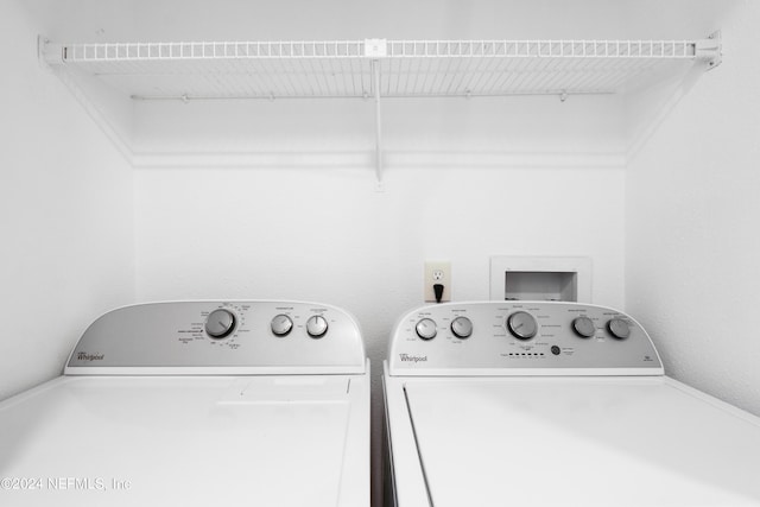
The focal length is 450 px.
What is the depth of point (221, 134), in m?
1.268
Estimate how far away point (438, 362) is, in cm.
98.7
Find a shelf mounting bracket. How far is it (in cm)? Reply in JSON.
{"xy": [375, 56], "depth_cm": 94.1}
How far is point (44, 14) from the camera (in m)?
0.978
